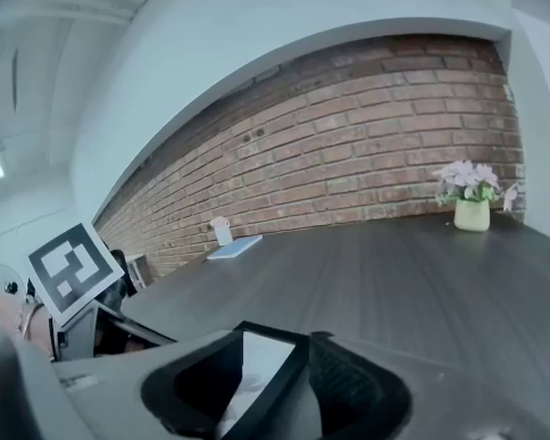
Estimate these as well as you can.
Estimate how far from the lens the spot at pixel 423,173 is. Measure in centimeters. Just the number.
49.2
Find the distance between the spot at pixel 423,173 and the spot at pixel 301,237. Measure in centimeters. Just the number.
50.0
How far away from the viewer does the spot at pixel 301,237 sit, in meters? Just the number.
0.620
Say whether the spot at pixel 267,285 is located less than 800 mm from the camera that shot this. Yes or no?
yes
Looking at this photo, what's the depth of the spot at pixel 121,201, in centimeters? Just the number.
147.8
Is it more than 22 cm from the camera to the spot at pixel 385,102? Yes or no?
yes
